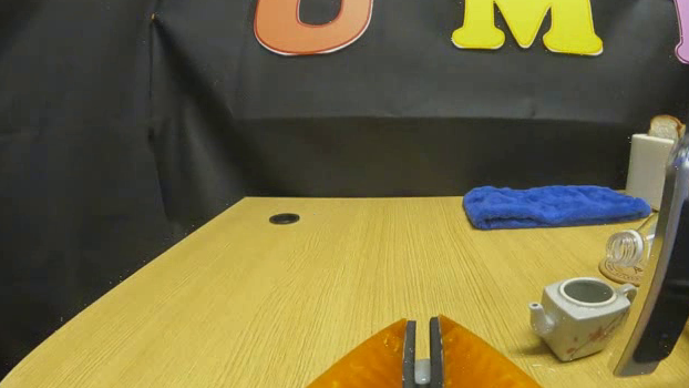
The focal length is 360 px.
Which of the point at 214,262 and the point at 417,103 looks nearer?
the point at 214,262

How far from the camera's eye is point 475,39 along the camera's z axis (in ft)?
1.931

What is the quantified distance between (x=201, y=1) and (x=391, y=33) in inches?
18.30

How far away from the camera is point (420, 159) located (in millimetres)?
662

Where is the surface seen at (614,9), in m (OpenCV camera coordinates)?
(0.546, -0.449, 0.486)

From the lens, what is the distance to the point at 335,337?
10.74 inches

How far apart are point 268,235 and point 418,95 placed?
15.44 inches

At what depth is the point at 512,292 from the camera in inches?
12.46

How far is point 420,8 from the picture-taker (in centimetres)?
60.2

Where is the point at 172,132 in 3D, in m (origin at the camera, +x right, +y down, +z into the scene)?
(-0.408, -0.153, 0.748)

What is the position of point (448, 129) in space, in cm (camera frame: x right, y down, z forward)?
(19.2, -13.9, 63.3)

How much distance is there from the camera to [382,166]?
2.239 ft

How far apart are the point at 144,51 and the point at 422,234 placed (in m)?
0.758

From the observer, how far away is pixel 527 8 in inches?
21.47

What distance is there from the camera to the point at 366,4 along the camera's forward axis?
2.053 ft

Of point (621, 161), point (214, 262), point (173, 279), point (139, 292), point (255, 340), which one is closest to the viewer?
point (255, 340)

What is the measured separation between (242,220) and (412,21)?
1.729 ft

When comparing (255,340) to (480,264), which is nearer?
(255,340)

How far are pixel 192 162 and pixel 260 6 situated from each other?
422 mm

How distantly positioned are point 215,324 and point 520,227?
435 millimetres

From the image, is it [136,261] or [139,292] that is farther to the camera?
[136,261]

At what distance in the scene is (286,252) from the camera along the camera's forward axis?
454 millimetres

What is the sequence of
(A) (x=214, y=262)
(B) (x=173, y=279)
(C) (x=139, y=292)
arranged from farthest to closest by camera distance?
(A) (x=214, y=262)
(B) (x=173, y=279)
(C) (x=139, y=292)
